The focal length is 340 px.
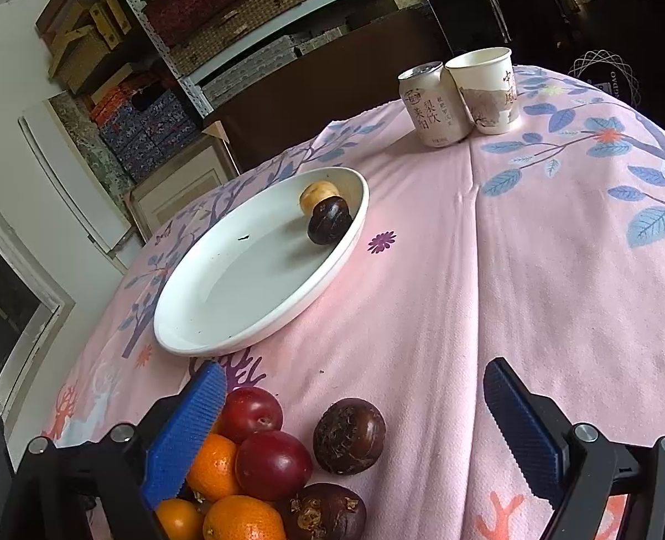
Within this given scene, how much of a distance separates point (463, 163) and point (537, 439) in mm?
290

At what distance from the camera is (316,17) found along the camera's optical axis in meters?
1.02

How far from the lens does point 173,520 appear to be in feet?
0.47

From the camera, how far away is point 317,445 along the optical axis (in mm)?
158

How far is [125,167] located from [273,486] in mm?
1763

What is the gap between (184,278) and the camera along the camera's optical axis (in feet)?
1.26

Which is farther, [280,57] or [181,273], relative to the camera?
[280,57]

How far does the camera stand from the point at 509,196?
233mm

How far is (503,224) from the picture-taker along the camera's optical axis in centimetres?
21.8

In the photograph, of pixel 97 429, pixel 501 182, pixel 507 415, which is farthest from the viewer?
pixel 97 429

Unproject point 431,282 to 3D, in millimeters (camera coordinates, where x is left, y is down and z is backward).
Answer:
(-66, 8, -221)

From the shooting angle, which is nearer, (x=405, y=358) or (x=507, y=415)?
(x=507, y=415)

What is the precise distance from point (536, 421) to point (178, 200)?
4.902 feet

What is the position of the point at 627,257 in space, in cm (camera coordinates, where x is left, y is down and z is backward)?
(-16.7, -0.7, -14.0)

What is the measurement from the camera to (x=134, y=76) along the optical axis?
49.66 inches

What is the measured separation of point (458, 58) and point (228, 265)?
356mm

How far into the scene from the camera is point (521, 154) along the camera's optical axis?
10.22 inches

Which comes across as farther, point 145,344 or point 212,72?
point 212,72

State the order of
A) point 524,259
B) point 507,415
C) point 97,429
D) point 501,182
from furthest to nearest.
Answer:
point 97,429
point 501,182
point 524,259
point 507,415

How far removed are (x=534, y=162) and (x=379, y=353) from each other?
0.20 m

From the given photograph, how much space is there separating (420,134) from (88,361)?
58.2cm

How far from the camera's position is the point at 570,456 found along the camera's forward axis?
0.188 feet

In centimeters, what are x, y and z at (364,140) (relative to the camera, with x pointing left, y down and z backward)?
(-4.5, -19.0, -47.3)
